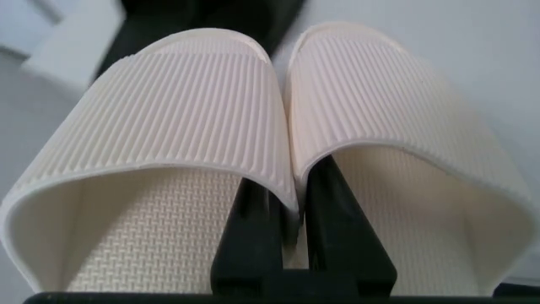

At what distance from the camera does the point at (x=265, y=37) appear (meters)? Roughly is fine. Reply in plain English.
Relative to the camera, the point at (x=265, y=37) sits at a depth of 0.32 m.
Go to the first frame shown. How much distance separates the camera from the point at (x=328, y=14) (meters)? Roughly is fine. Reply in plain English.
The point at (x=328, y=14) has a depth from the camera of 0.32 m.
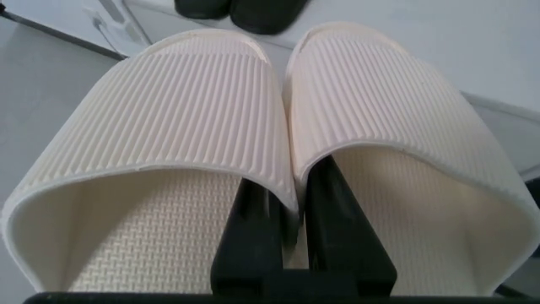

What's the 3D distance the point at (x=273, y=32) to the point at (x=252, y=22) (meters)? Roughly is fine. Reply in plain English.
The distance of the point at (x=273, y=32) from the point at (x=252, y=22) is about 0.03 m.
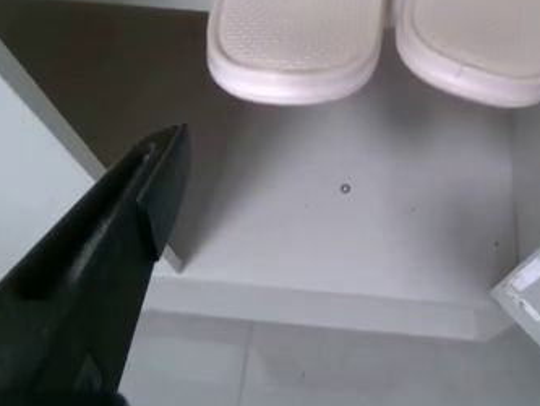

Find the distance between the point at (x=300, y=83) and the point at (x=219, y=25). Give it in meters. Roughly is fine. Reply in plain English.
The distance of the point at (x=300, y=83) from the point at (x=219, y=25) is about 0.04 m.
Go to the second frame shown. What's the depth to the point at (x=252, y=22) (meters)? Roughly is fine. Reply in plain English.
The depth of the point at (x=252, y=22) is 0.34 m.
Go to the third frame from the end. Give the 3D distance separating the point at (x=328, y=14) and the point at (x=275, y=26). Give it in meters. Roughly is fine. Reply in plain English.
The point at (x=328, y=14) and the point at (x=275, y=26) sit about 0.06 m from each other.
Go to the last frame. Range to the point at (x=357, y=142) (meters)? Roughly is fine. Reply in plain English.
The point at (x=357, y=142) appears at a camera distance of 0.38 m.
